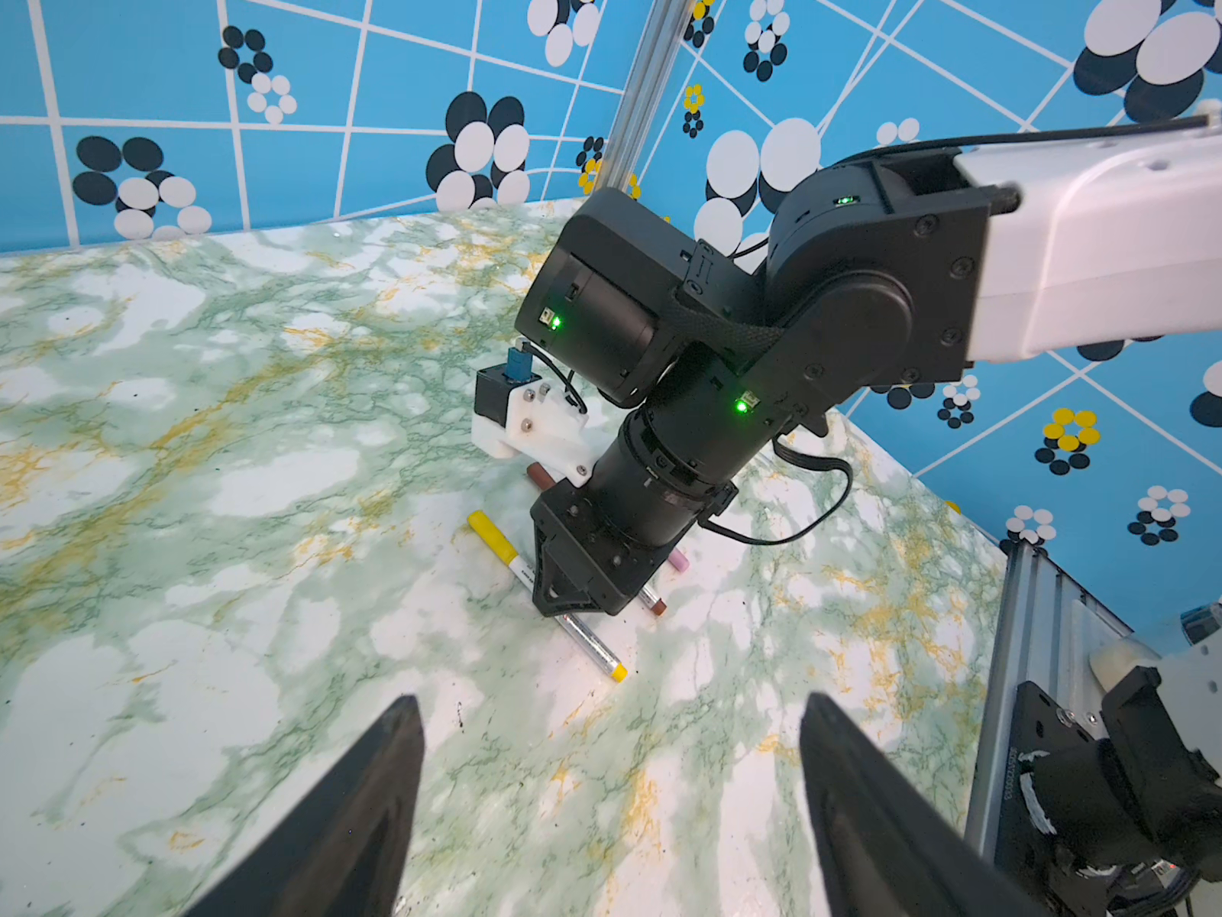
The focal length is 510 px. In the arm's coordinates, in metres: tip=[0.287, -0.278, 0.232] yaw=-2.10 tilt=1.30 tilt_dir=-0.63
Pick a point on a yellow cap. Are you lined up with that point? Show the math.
Yellow cap: pixel (478, 520)
Going straight down, the gripper lands at: (434, 897)
Error right in the image ≈ -0.016 m (measured in the arm's xy plane; from this camera angle, the point appears right of the landing spot)
Error up in the image ≈ 0.180 m
Image right, in the arm's axes = (cos(yaw), sin(yaw)) = (cos(-2.10), sin(-2.10)) = (-0.505, -0.863)
Image up, in the arm's axes = (-sin(yaw), cos(yaw)) = (0.863, -0.505)
Move = error right × image right + error up × image up = -0.016 × (-0.505, -0.863) + 0.180 × (0.863, -0.505) = (0.163, -0.077) m
Target = tip + move = (0.287, -0.278) + (0.163, -0.077) = (0.450, -0.355) m
Length of the move = √(0.163² + (-0.077)²) = 0.180 m
Lined up (within 0.02 m)? 0.180 ≥ 0.02, so no
